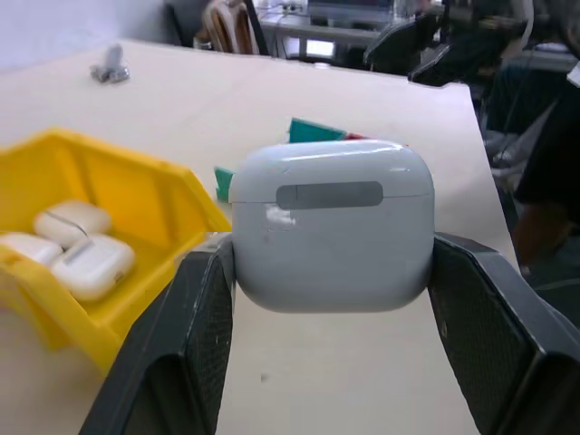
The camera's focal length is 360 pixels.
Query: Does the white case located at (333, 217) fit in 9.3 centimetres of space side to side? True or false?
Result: true
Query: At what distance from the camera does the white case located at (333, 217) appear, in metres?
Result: 0.089 metres
